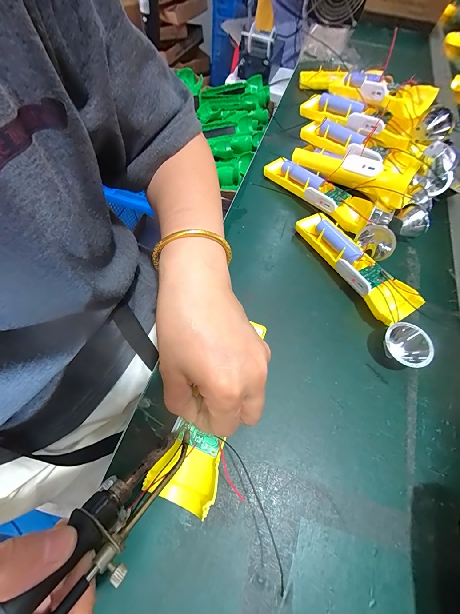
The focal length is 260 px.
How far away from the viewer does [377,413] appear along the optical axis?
250 millimetres

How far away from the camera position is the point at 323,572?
191 millimetres

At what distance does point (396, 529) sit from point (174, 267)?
0.869 feet

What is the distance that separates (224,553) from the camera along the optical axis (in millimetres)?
192

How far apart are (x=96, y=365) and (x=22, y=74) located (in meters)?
0.24

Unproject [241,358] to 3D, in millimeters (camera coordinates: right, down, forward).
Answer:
(7, 32, 160)

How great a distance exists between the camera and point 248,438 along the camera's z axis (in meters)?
0.23

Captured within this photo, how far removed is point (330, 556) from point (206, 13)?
7.271 ft

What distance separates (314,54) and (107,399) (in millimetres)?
820

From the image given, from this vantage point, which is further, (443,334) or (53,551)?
(443,334)

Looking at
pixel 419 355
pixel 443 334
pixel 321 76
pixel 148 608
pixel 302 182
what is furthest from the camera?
pixel 321 76

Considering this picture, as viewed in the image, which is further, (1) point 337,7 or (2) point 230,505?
(1) point 337,7

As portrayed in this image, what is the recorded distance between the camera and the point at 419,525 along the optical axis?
21.0 cm

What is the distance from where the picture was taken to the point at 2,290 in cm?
16.8

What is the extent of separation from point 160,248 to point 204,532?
0.22 metres

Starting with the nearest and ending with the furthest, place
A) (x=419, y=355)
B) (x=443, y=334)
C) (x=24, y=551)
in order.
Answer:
(x=24, y=551) < (x=419, y=355) < (x=443, y=334)

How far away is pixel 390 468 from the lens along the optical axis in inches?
8.96

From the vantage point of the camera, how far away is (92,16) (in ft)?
0.50

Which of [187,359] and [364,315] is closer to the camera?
[187,359]

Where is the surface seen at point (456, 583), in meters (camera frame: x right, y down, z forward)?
(0.166, 0.204, 0.194)

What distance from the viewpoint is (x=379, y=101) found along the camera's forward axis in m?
0.37

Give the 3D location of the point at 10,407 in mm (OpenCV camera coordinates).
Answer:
(-183, 84, 212)

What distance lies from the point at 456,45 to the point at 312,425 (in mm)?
1108
